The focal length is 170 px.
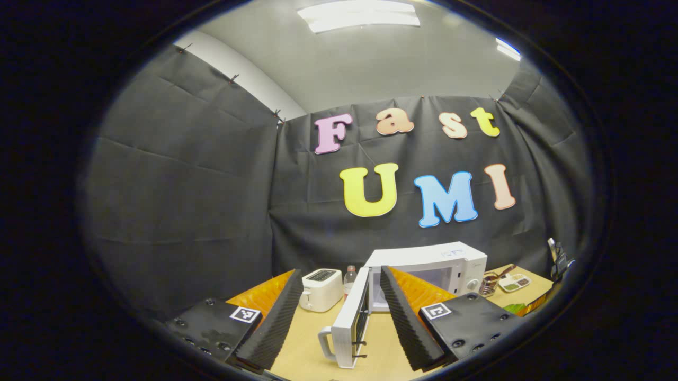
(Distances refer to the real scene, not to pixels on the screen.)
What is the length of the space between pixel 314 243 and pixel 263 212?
39.5 centimetres

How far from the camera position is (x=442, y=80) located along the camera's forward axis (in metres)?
1.550

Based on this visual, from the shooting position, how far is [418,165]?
0.919 metres

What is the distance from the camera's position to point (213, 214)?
680 mm

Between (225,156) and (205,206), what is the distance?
35.4 centimetres

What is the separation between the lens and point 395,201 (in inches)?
35.23

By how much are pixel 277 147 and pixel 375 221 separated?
963mm

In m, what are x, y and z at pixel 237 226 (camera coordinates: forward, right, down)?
(0.805, -0.564, 0.207)

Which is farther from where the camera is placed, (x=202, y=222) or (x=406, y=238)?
(x=406, y=238)

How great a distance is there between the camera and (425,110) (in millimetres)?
1011

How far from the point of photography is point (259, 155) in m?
1.068

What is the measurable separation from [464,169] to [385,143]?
0.547 metres

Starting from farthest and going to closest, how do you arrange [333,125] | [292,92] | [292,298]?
[292,92] > [333,125] > [292,298]

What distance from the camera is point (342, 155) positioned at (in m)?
1.089

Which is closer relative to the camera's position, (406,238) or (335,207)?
(406,238)

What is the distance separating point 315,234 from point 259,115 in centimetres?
111.4

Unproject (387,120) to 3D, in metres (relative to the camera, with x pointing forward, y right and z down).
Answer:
(1.078, 0.350, -0.591)

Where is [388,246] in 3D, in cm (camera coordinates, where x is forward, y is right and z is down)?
(85.9, 27.1, 33.3)

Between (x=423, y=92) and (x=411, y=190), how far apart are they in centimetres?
221.4

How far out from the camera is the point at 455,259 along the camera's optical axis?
0.421m

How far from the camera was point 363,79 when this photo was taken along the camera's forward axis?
1997 mm

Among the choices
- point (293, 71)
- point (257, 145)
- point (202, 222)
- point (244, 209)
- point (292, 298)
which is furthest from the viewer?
point (293, 71)

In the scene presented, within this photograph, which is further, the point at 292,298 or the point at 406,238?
the point at 406,238
